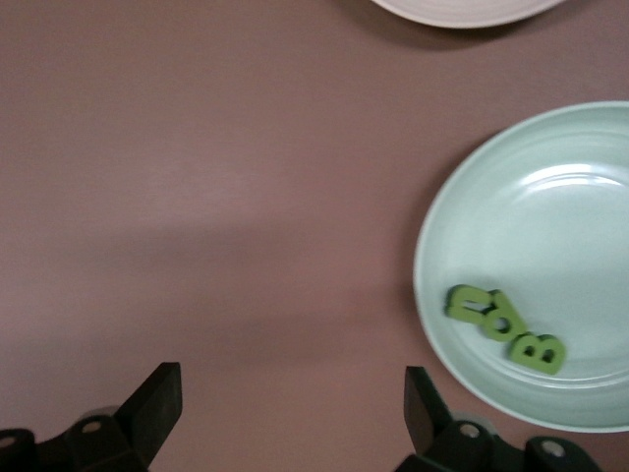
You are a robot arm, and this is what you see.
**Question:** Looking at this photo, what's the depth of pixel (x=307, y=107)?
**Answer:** 266mm

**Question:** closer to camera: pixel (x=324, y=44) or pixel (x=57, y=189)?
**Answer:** pixel (x=324, y=44)

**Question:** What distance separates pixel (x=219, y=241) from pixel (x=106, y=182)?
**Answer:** 107mm

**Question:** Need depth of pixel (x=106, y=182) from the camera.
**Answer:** 305mm

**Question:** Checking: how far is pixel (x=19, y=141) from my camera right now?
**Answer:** 316mm

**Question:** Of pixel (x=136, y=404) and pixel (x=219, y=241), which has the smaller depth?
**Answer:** pixel (x=136, y=404)

